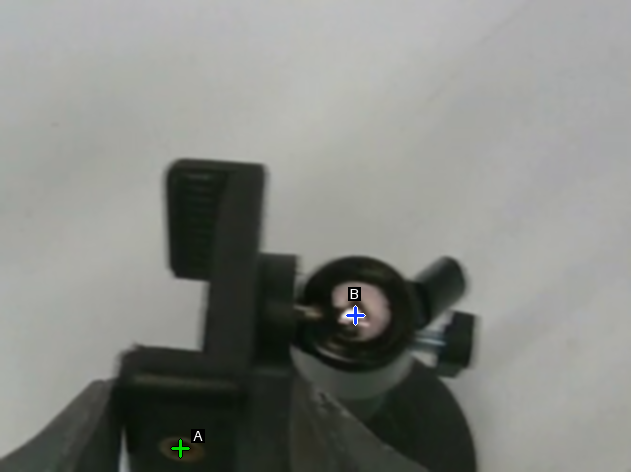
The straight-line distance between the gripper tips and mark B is 1.5in.
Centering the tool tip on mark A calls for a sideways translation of 0.2in to the left.
